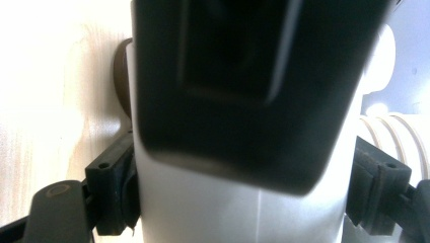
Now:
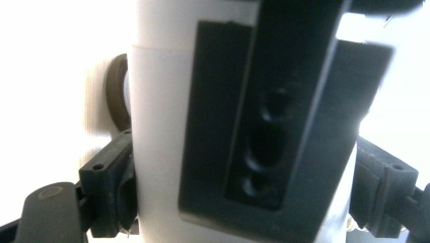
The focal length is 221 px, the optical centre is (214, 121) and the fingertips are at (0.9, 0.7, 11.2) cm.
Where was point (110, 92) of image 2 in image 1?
[117, 74]
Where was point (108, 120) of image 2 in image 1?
[115, 105]
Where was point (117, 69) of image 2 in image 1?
[124, 51]
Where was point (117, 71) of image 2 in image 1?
[124, 55]
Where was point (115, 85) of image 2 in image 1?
[122, 69]
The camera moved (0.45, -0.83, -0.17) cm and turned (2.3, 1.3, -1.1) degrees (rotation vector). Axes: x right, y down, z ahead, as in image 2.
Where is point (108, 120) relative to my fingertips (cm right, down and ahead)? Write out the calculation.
In image 1: (115, 105)
Lens distortion: small
With the camera's turn undone = (115, 105) rotated by (-2.3, -1.3, 1.1) degrees = (109, 112)
Shift in y = 112 - 120 = -8 px, too small to triangulate
Depth by eye ≈ 23.0 cm
Right of the camera = (x - centre x) · depth / focal length = (108 - 214) · 23.0 / 221 = -11.0 cm
Down from the camera = (y - centre y) · depth / focal length = (120 - 121) · 23.0 / 221 = -0.1 cm
From the fingertips = (right, down, depth) - fingertips = (-11.0, -0.1, 23.0) - (0.9, 0.7, 11.2) = (-11.9, -0.8, 11.8) cm
Between the fingers? no
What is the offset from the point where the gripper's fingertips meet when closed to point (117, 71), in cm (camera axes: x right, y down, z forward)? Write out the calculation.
In image 1: (124, 55)
Lens distortion: small
With the camera's turn undone = (124, 55) rotated by (-2.3, -1.3, 1.1) degrees = (120, 62)
Shift in y = 62 - 71 = -9 px, too small to triangulate
Depth by eye ≈ 21.8 cm
Right of the camera = (x - centre x) · depth / focal length = (117 - 214) · 21.8 / 221 = -9.6 cm
Down from the camera = (y - centre y) · depth / focal length = (71 - 121) · 21.8 / 221 = -4.9 cm
From the fingertips = (right, down, depth) - fingertips = (-9.6, -4.9, 21.8) - (0.9, 0.7, 11.2) = (-10.5, -5.6, 10.6) cm
Between the fingers? no
